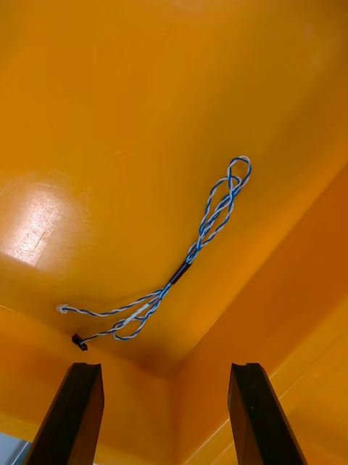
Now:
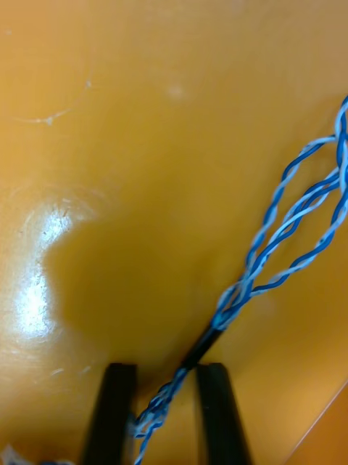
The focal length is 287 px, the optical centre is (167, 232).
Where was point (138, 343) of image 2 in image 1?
[131, 259]
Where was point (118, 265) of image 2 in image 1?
[131, 218]
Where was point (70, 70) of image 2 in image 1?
[133, 134]
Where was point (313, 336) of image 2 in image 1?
[215, 273]
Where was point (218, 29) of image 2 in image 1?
[193, 132]
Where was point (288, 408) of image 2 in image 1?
[198, 313]
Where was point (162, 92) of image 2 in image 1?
[167, 150]
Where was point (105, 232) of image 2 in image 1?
[130, 202]
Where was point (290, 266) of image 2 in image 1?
[208, 235]
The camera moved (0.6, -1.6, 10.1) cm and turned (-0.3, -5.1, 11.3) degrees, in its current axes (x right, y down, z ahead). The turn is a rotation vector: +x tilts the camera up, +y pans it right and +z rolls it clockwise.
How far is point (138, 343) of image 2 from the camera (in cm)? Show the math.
Match in image 1: (131, 259)
Lens distortion: small
Corrected for the turn = (131, 259) rotated by (0.3, 5.1, -11.3) degrees = (162, 261)
Shift in y = 261 − 343 = -82 px
Pixels from centre = 261 − 232 = 29 px
Depth = (focal length × move down − pixels from centre × move ahead) ÷ shift = (287 × (-1.6) − 29 × 10.1) ÷ (-82) = (-459.2 − 292.9) ÷ (-82) = -752.1 ÷ (-82) = 9.2 cm
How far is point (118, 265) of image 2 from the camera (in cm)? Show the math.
Match in image 1: (131, 218)
Lens distortion: small
Corrected for the turn = (131, 218) rotated by (0.3, 5.1, -11.3) degrees = (154, 221)
Shift in y = 221 − 265 = -44 px
Pixels from centre = 221 − 232 = -11 px
Depth = (focal length × move down − pixels from centre × move ahead) ÷ shift = (287 × (-1.6) − (-11) × 10.1) ÷ (-44) = (-459.2 − (-111.1)) ÷ (-44) = -348.1 ÷ (-44) = 7.9 cm
